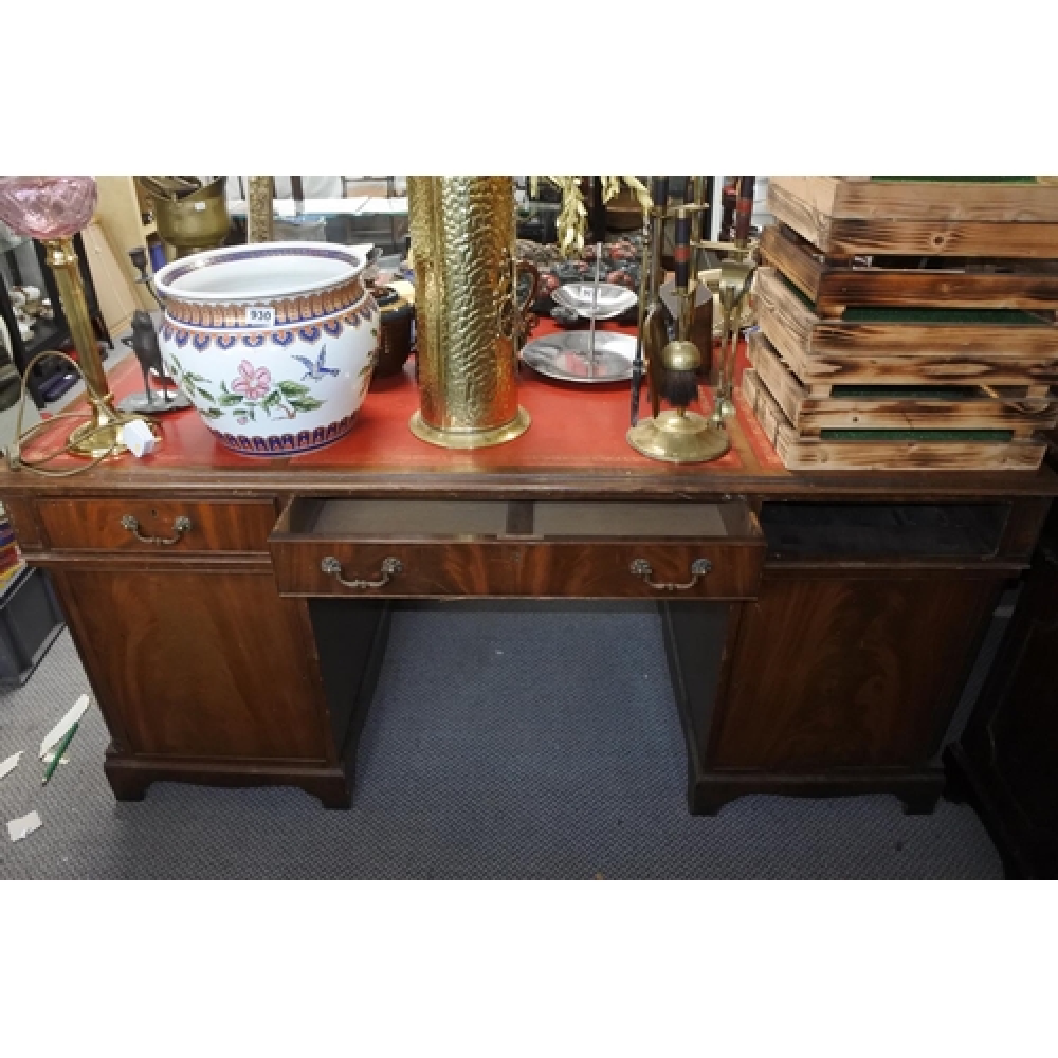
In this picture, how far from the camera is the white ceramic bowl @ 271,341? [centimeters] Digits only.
158.7

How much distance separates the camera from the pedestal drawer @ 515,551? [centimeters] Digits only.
163.4

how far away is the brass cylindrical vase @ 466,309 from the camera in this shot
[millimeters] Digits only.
1678

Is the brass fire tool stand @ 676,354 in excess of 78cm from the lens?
yes

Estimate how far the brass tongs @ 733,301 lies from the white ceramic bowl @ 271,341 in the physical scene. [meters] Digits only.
0.644

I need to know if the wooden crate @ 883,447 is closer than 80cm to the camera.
no

